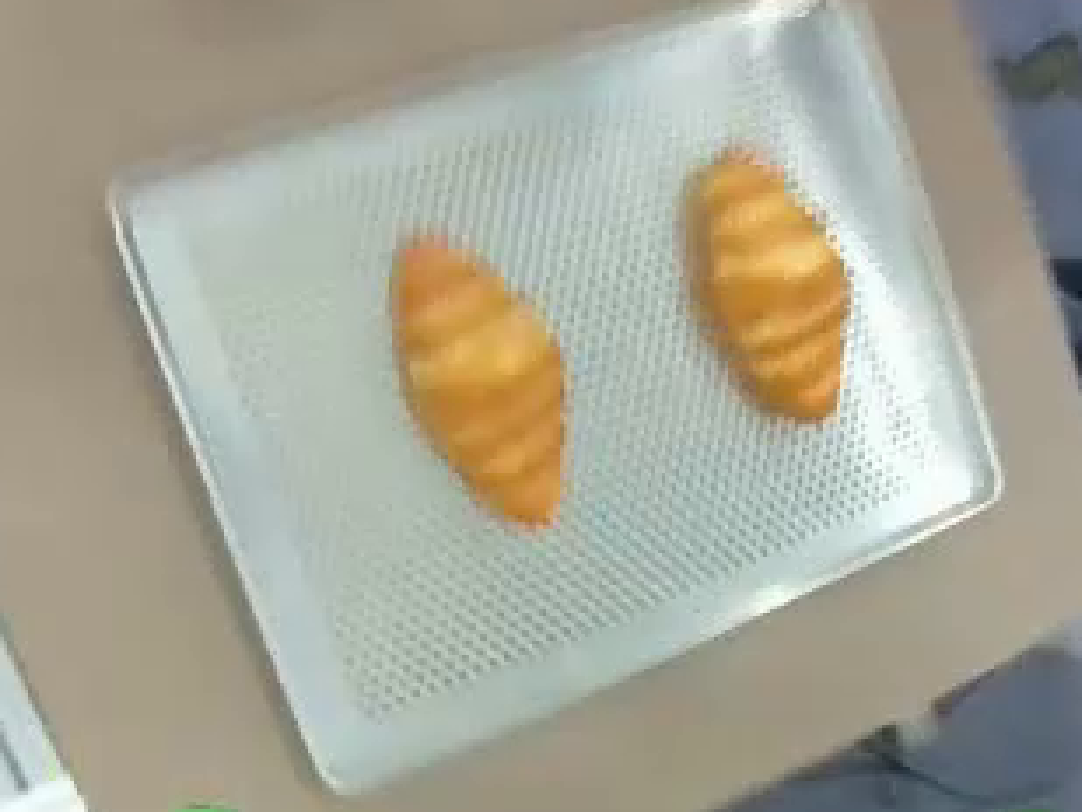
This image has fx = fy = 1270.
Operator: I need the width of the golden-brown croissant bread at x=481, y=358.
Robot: 7.2 centimeters
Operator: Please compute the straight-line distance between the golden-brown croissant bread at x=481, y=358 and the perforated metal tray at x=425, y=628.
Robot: 13.7 centimeters
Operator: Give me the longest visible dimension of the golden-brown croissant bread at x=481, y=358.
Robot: 12.6 centimeters
